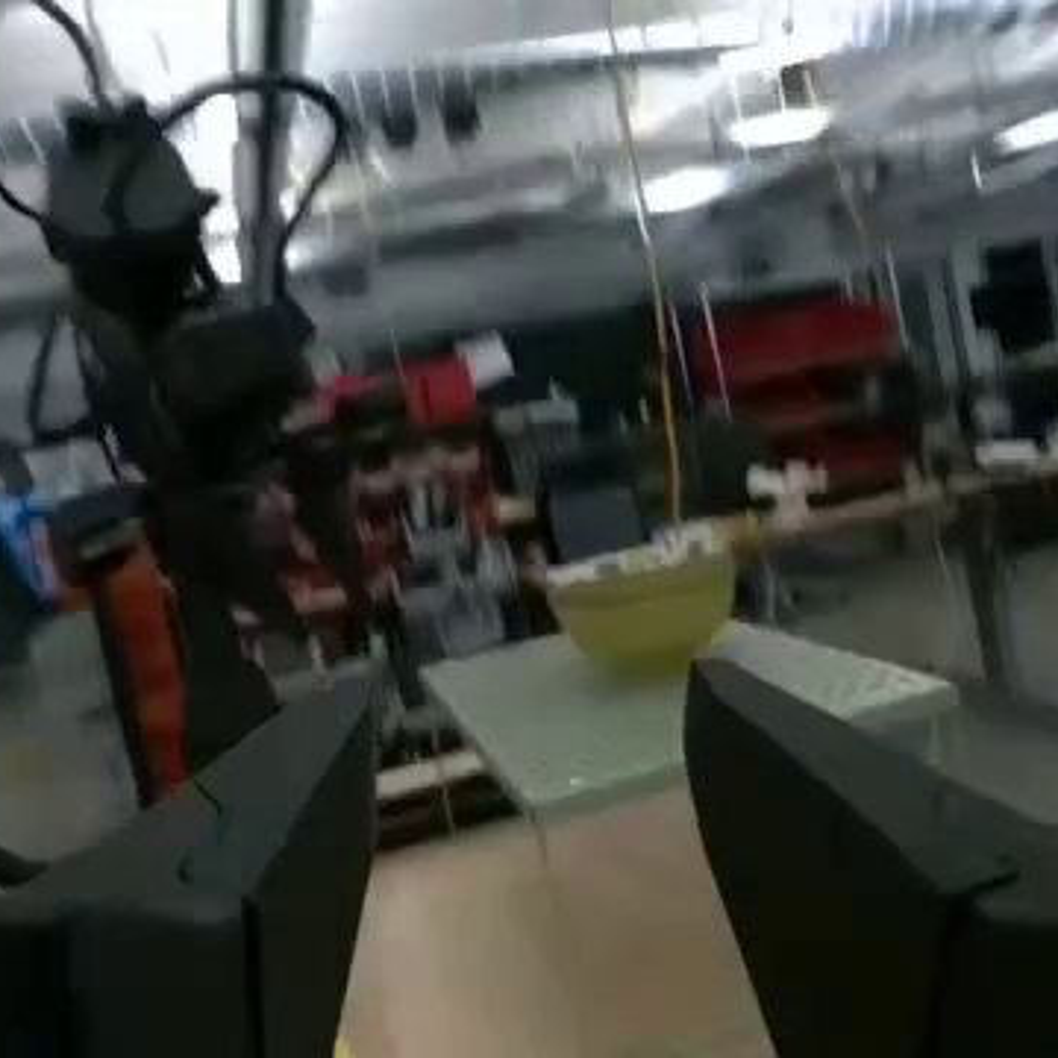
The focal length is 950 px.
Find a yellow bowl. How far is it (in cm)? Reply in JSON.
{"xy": [642, 618], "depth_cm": 54.9}
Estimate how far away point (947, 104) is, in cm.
444.3
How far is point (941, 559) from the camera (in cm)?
378.6
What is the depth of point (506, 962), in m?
0.552
